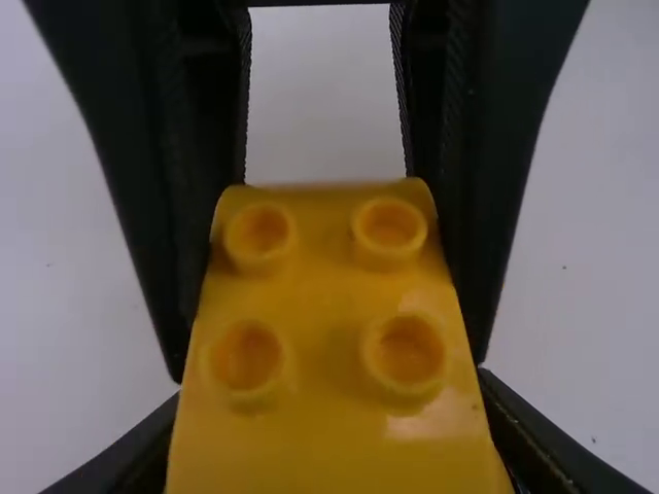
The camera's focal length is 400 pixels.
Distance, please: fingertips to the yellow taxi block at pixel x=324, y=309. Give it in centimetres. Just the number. 5.2
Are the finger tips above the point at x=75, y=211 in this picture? no
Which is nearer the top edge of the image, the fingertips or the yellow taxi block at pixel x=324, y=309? the yellow taxi block at pixel x=324, y=309
